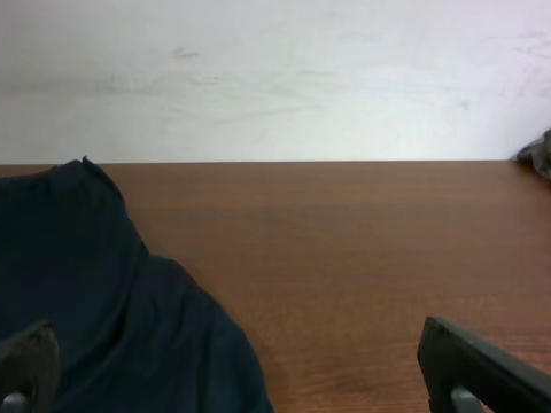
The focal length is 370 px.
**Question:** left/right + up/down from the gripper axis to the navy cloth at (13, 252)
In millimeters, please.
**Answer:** left 234, down 136

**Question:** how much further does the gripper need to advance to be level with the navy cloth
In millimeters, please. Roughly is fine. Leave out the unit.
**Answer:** 247

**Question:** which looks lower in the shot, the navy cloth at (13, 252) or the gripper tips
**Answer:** the gripper tips

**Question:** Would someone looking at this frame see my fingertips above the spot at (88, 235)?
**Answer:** no

